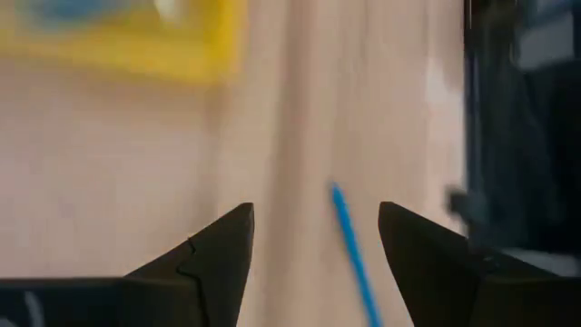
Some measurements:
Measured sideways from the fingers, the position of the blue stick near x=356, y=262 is 4 centimeters to the right.
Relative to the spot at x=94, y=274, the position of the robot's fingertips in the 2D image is higher.
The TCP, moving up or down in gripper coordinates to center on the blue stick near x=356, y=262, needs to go 10 centimeters down.
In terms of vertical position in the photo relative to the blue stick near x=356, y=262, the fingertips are further up.
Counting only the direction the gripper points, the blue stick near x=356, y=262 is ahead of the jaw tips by 10 centimeters.
